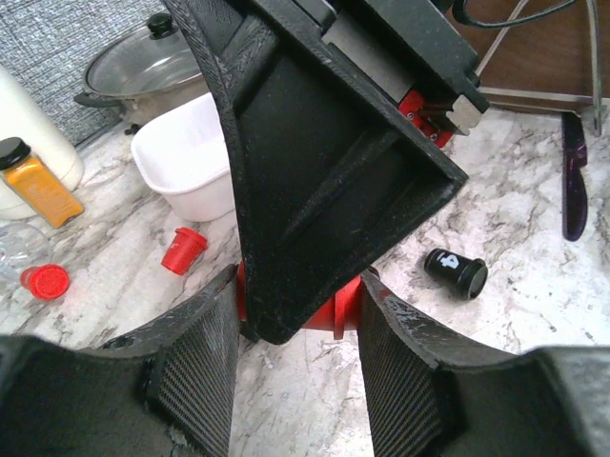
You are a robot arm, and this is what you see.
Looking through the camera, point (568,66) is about 38.0 cm away.
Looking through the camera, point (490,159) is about 40.4 cm away.
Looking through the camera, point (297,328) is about 12.5 cm away.
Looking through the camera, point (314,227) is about 11.0 cm away.
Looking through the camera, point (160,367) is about 6.2 cm away.
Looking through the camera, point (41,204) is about 43.3 cm away.
